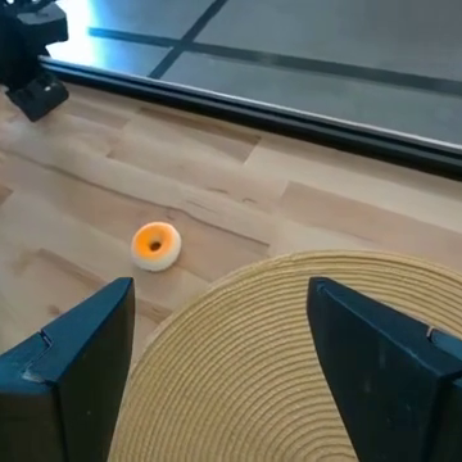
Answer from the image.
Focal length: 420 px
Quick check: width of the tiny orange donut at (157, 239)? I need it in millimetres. Around 46 millimetres, I'd say.
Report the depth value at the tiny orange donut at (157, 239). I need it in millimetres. It's roughly 395 millimetres from the lens.
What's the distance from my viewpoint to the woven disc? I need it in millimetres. It's roughly 316 millimetres from the lens.
